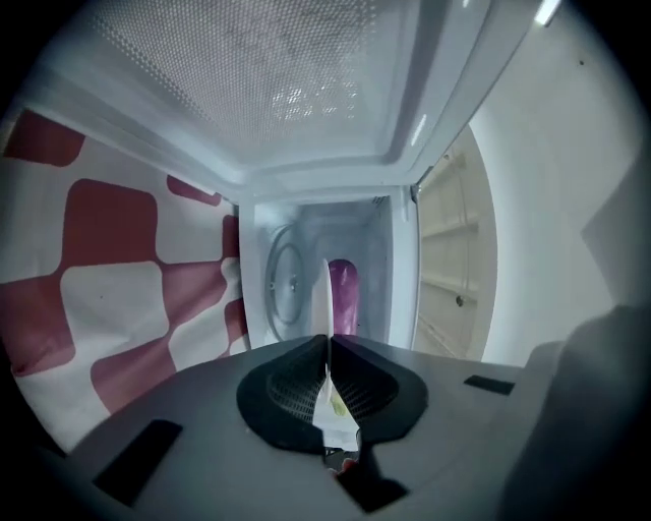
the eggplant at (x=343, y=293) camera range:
0.15 meters
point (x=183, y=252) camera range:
0.13 meters
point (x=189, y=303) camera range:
0.13 meters
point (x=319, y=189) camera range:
0.17 meters
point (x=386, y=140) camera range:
0.10 meters
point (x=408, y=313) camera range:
0.17 meters
